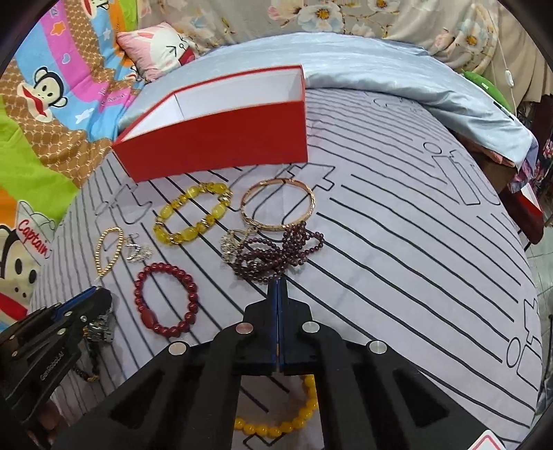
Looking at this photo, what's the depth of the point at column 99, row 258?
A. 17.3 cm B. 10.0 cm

A. 17.3 cm

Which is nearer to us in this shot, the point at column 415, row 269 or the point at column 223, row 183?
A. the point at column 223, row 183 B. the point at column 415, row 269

B. the point at column 415, row 269

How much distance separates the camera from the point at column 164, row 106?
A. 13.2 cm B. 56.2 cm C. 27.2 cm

C. 27.2 cm

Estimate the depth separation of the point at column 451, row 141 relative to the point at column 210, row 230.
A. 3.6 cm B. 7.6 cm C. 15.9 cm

A. 3.6 cm

